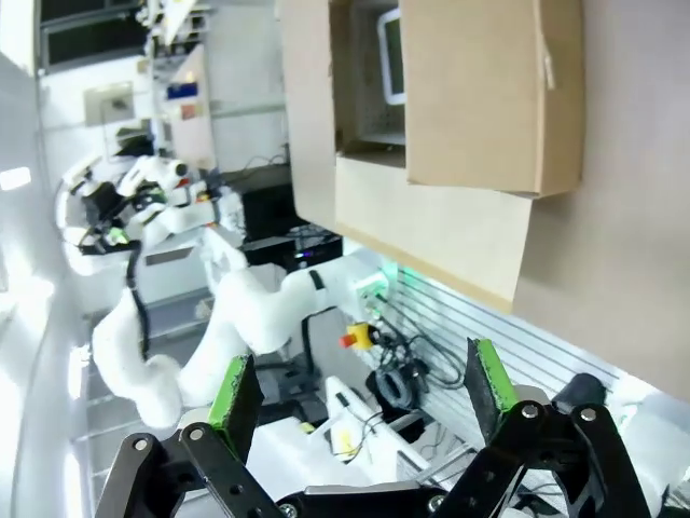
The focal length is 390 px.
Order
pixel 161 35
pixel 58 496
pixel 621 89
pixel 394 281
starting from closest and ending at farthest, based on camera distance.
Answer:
pixel 621 89 → pixel 394 281 → pixel 58 496 → pixel 161 35

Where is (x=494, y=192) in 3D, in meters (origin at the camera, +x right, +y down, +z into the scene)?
(0.147, -0.075, 0.365)

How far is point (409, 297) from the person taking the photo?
93.8 centimetres

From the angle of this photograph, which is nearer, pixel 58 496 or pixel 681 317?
pixel 681 317

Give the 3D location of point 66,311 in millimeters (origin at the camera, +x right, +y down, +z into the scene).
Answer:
(-3249, 493, 3772)

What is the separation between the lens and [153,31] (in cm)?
371.3

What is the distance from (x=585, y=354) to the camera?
1.858ft

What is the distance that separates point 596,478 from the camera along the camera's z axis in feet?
0.246

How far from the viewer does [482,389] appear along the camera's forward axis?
117 millimetres

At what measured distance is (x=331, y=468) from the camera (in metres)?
1.041

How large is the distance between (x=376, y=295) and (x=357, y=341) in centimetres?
19.9

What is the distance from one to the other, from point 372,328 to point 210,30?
4.075 meters

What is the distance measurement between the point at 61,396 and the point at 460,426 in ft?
11.928

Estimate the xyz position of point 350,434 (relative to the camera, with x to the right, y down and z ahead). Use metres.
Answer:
(0.018, 0.513, 1.152)

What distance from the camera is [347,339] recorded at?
1.099m

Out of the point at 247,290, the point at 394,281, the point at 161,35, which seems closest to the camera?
the point at 247,290

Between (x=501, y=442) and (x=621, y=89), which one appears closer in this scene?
(x=501, y=442)

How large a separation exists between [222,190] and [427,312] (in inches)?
61.03

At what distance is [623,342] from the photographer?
14.59 inches

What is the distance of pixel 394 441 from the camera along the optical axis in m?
0.976

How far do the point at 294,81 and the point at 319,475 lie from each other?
1042mm

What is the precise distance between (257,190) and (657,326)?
1.812 meters

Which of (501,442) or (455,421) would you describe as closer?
(501,442)
